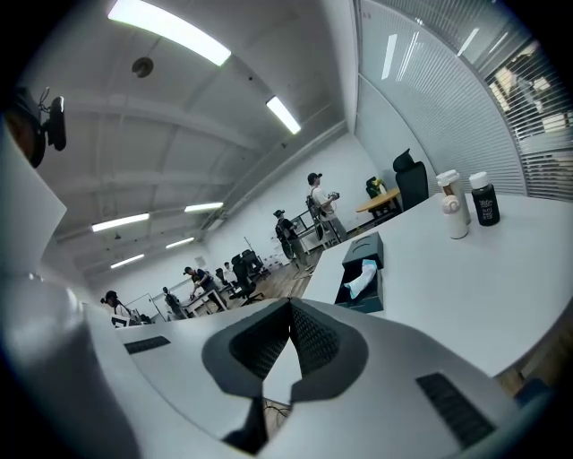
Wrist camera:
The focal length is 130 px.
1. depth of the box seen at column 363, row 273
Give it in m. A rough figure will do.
0.40
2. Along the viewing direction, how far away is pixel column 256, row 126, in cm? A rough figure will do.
275
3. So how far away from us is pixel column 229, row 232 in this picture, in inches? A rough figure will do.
210
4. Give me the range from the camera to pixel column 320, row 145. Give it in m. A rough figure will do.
3.56
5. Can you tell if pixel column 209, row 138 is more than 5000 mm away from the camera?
no
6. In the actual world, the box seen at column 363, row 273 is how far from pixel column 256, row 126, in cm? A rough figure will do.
369
